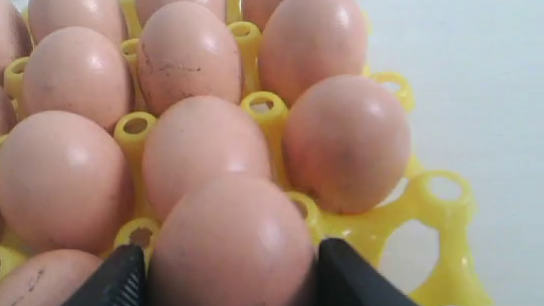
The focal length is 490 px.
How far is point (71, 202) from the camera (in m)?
0.15
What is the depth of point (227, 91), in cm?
18.7
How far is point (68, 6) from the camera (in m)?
0.20
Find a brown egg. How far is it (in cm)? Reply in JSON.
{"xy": [348, 134], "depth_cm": 15.0}
